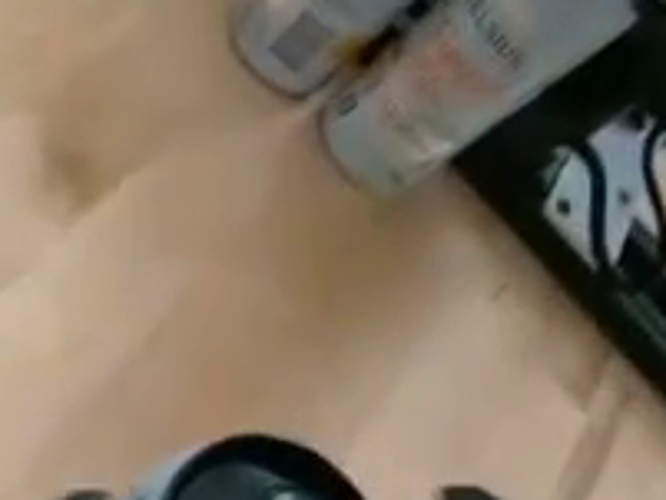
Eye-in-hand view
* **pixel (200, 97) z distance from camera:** 0.463 metres
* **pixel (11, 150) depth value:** 0.388 metres
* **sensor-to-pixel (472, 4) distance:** 0.430 metres
